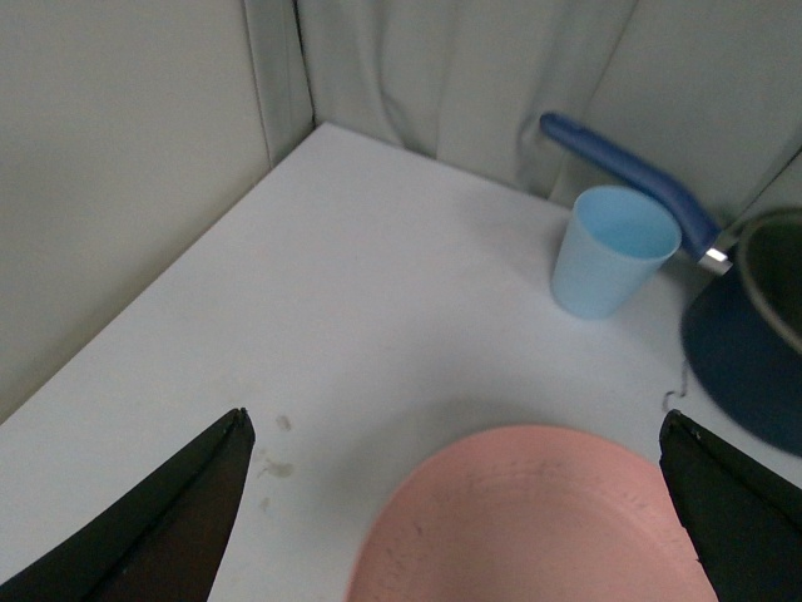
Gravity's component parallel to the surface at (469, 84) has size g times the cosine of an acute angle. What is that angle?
approximately 10°
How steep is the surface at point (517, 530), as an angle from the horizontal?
approximately 4°
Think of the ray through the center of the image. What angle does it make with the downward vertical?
approximately 39°
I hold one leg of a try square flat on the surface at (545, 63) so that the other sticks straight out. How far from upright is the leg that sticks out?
approximately 85°
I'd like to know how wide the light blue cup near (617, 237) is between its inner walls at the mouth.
approximately 7.0 cm
